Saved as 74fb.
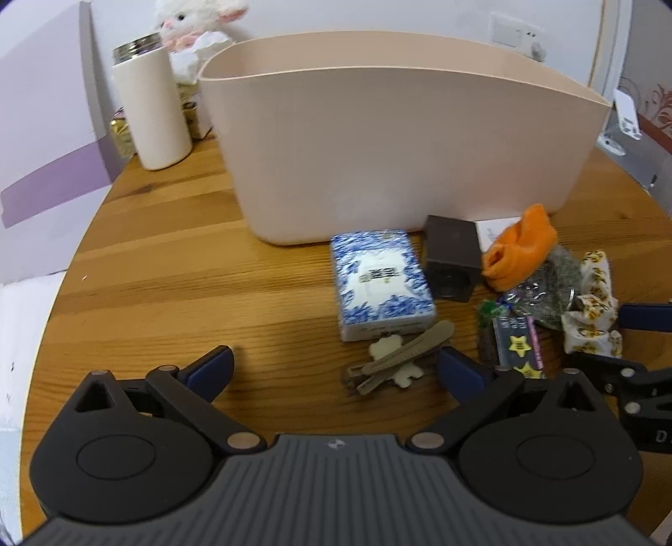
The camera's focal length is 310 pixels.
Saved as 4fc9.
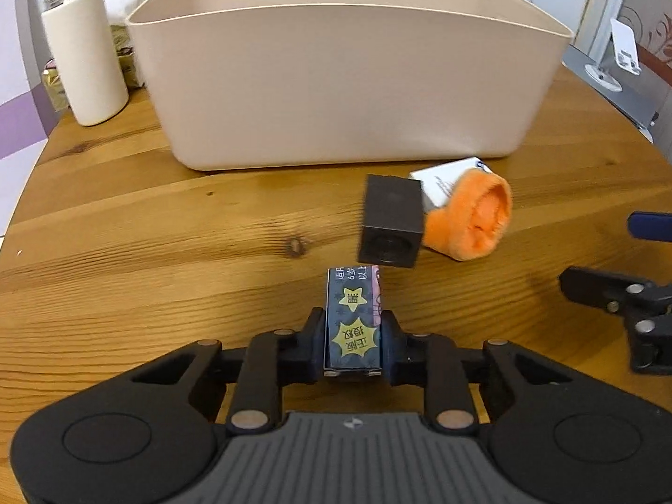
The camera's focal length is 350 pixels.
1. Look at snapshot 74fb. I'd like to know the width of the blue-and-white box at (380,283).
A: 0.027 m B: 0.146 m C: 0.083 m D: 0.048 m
D
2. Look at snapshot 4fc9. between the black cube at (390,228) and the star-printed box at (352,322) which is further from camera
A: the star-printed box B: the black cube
B
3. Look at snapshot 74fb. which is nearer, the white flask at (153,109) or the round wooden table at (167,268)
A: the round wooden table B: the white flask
A
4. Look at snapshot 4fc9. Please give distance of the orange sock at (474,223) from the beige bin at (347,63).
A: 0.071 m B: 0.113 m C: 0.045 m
B
